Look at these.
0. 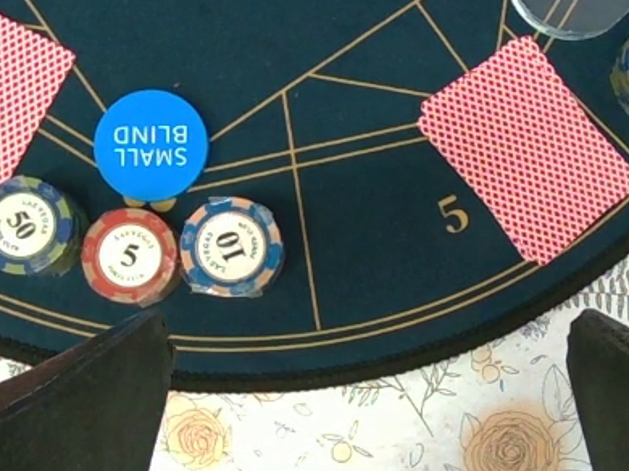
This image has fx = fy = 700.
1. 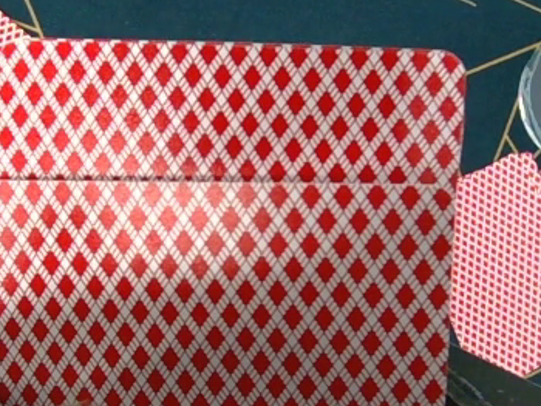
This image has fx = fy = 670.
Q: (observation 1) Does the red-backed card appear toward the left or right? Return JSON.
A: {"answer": "left"}
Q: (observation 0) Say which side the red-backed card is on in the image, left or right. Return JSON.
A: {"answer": "right"}
